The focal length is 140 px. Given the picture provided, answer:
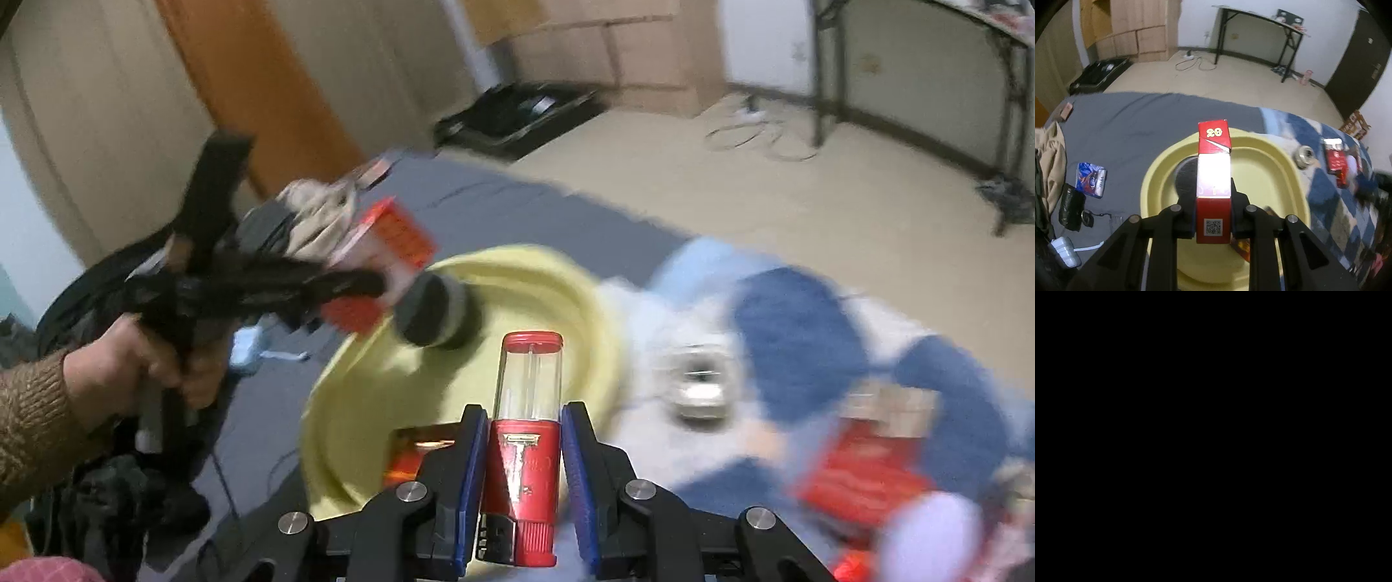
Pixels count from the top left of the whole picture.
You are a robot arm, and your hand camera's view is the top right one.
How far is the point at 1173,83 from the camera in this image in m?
1.012

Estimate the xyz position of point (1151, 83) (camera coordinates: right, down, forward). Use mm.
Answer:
(-509, -565, 997)

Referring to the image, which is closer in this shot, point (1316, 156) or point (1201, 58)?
point (1316, 156)

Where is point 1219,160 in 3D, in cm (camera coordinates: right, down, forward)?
(0.5, 0.8, 9.7)

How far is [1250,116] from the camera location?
0.278 meters

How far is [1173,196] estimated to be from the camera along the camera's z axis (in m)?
0.188

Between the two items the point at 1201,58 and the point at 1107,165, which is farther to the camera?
the point at 1201,58

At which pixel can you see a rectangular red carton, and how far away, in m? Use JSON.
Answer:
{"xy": [1214, 177], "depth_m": 0.093}

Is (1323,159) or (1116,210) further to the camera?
(1323,159)

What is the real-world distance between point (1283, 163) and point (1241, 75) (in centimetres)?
125.2

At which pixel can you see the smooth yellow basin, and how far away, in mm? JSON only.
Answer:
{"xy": [1269, 179], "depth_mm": 213}

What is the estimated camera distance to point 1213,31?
46.59 inches

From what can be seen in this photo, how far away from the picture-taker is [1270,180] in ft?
0.696

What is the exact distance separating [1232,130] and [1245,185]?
3.55 inches

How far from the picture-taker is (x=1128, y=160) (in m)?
0.204

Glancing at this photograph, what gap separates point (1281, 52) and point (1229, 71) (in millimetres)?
843

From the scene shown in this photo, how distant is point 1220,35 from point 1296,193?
139.2cm

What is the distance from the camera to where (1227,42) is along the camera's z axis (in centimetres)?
129.3

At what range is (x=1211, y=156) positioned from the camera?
0.324ft
